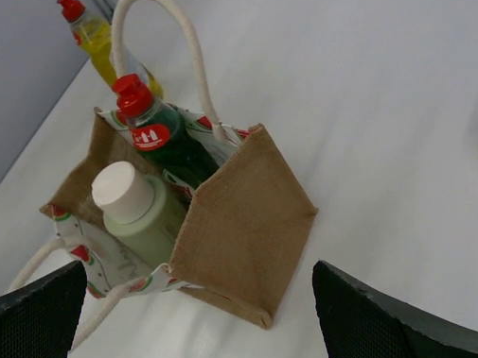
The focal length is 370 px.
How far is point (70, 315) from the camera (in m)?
0.131
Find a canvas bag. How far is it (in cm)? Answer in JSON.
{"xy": [248, 222], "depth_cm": 31.6}
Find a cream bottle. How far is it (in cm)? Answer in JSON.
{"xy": [145, 214], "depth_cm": 33.3}
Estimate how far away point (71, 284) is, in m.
0.132
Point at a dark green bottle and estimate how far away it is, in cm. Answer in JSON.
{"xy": [162, 141], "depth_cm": 32.3}
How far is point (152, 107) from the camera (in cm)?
31.4
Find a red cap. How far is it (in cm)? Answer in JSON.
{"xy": [134, 96], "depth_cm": 30.5}
